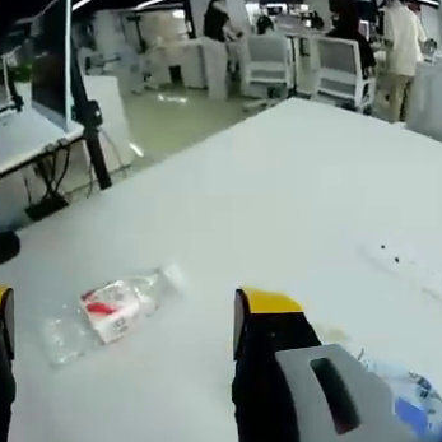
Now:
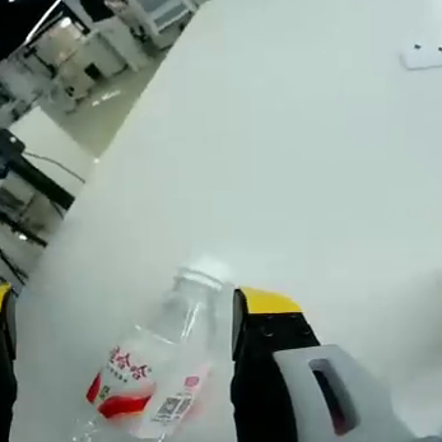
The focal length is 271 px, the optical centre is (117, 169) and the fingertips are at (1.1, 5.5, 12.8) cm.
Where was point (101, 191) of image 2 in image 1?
[136, 191]
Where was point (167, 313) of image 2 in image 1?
[143, 282]
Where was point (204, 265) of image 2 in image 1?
[171, 274]
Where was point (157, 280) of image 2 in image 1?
[140, 264]
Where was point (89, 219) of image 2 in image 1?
[118, 205]
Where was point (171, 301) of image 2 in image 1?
[144, 279]
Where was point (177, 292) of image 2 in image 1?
[151, 276]
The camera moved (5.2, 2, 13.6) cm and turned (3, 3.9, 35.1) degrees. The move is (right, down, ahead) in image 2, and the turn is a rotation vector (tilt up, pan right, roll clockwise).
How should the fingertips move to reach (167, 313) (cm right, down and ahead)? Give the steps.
Match in image 1: (143, 282)
Lens distortion: too large to triangulate
Estimated depth ≈ 13.4 cm
Right of the camera ≈ 2.8 cm
Down from the camera ≈ 8.1 cm
From the fingertips = (right, down, depth) - fingertips = (2.8, 8.1, 13.4) - (1.1, 5.5, 12.8) = (1.7, 2.6, 0.6) cm
Between the fingers? no
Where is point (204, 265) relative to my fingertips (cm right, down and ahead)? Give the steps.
Match in image 1: (171, 274)
Lens distortion: too large to triangulate
Estimated depth ≈ 19.0 cm
Right of the camera ≈ 6.6 cm
Down from the camera ≈ 7.3 cm
From the fingertips = (right, down, depth) - fingertips = (6.6, 7.3, 19.0) - (1.1, 5.5, 12.8) = (5.5, 1.8, 6.2) cm
Between the fingers? no
